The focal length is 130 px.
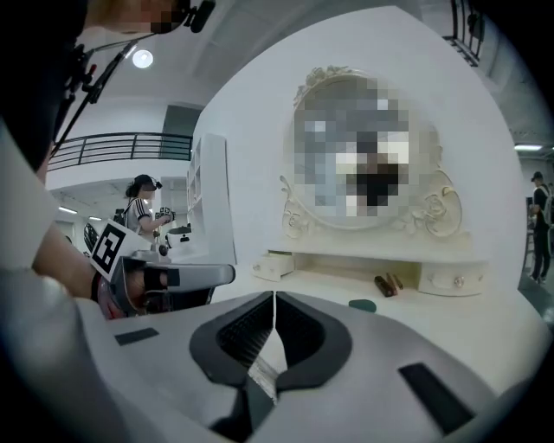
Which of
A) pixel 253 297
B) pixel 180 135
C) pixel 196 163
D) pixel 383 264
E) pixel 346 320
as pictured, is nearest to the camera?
pixel 346 320

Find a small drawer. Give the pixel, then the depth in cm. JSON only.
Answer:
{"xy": [275, 266], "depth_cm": 41.3}

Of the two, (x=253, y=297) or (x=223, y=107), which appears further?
(x=223, y=107)

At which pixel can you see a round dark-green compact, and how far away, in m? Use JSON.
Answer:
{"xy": [363, 305], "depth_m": 0.210}

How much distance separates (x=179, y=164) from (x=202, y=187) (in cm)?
232.0

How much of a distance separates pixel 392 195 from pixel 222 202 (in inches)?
45.13

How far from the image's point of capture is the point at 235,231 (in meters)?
1.09

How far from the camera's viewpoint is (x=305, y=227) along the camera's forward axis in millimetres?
549

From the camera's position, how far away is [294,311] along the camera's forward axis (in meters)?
0.08

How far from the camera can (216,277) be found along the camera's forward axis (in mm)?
138

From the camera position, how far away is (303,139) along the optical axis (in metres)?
0.54

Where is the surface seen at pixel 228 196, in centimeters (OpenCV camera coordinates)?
(-45.0, -24.7, 114.0)

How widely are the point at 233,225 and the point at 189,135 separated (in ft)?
10.55

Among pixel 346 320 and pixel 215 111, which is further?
pixel 215 111

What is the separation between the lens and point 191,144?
260.8 centimetres

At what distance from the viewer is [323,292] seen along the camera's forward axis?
12.07 inches

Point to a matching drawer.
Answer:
(452,279)

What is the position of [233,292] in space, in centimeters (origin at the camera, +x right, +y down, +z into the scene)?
(-13.6, 21.3, 36.5)

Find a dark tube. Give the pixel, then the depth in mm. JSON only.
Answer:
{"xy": [383, 285], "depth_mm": 251}

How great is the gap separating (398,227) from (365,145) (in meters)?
0.29

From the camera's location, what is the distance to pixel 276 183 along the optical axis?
0.68 m
